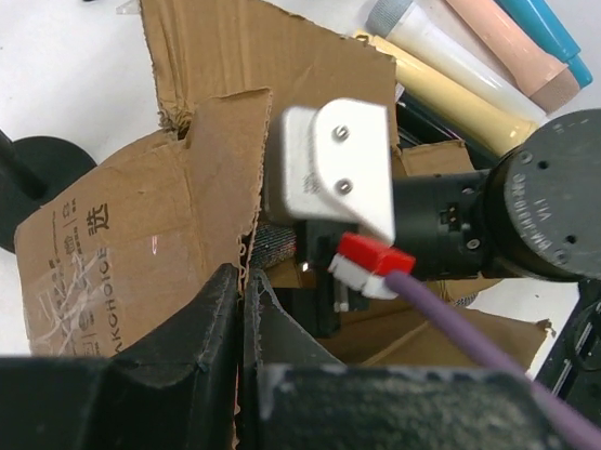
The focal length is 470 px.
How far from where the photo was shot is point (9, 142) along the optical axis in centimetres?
29.0

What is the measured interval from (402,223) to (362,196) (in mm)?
54

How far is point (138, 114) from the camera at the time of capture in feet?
1.441

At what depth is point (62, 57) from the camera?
433 mm

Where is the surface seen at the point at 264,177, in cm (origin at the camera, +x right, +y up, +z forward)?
(-1.4, 1.8, 17.7)

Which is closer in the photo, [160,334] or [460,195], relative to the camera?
[160,334]

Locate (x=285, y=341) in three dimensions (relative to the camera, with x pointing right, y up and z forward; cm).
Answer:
(-0.3, -2.1, 8.5)

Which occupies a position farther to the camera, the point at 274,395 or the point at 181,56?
the point at 181,56

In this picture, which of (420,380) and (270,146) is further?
(270,146)

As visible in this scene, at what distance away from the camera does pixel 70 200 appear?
20.3 centimetres

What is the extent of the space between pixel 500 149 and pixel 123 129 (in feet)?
1.223

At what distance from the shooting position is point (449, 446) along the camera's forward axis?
0.100 ft

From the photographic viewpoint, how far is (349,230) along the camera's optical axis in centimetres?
16.9

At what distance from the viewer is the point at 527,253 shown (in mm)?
165

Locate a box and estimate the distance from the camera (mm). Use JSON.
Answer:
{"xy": [128, 228], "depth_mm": 180}

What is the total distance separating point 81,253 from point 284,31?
0.136 metres

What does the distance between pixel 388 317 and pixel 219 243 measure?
0.215 metres

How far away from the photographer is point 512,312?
485mm
